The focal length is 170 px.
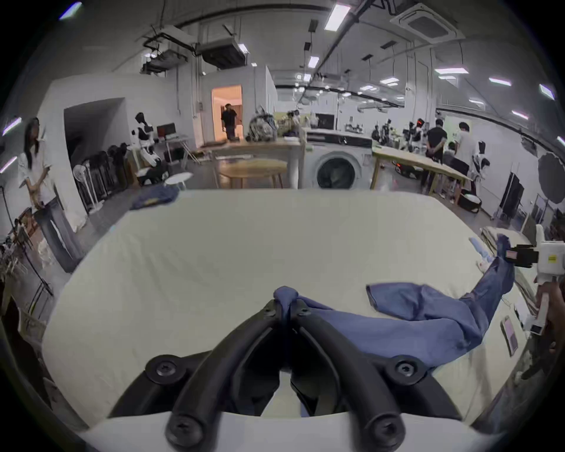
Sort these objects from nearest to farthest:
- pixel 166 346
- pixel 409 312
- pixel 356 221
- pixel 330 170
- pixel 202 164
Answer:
pixel 166 346
pixel 409 312
pixel 356 221
pixel 330 170
pixel 202 164

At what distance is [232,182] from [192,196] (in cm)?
83.8

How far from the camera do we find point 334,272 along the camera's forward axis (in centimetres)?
42.8

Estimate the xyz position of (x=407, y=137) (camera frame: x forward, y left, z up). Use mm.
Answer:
(3525, -3609, 2568)

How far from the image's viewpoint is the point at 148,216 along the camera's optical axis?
0.624 meters

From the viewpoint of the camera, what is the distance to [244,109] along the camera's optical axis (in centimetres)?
481.3

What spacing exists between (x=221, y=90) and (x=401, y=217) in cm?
676.6

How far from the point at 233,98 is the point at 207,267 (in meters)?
6.542

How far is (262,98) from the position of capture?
15.188 ft

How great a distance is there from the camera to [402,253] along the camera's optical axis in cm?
47.6

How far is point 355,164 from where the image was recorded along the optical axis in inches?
50.59

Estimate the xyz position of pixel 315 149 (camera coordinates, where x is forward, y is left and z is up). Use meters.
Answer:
(1.225, -0.260, 0.610)

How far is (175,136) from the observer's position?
4.100 m

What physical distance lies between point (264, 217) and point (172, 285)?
0.414m

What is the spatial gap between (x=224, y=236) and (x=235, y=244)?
0.062m

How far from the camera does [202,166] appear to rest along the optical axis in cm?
367.1

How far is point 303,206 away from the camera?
0.731m

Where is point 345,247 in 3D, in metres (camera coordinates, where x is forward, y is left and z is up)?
(0.508, -0.198, -0.068)

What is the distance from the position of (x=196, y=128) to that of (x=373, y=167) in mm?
5655

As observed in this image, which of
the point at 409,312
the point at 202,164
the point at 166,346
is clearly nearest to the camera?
the point at 166,346

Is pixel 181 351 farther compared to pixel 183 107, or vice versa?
pixel 183 107

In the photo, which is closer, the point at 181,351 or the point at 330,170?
the point at 181,351

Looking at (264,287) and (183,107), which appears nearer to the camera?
(264,287)
